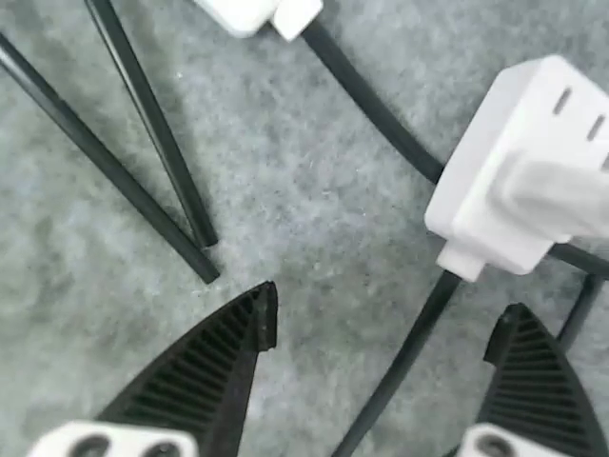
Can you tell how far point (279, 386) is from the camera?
137 mm.
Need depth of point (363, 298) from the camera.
134 mm.
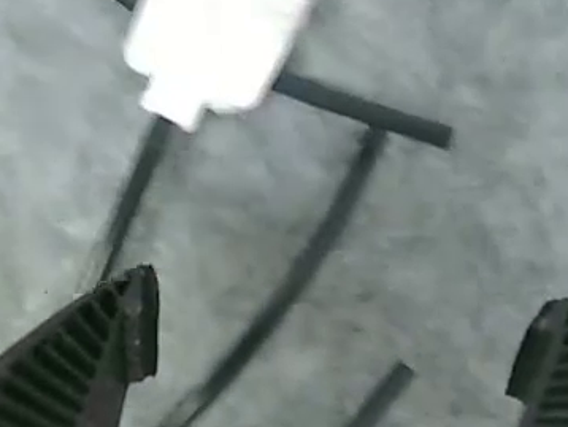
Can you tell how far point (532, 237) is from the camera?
204 mm.
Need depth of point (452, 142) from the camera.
191 mm.
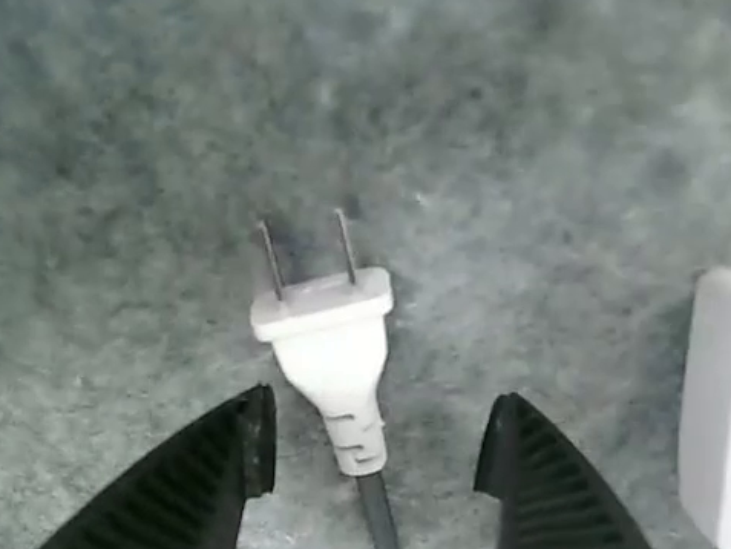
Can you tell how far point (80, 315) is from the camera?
130 mm.
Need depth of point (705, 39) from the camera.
116 mm.
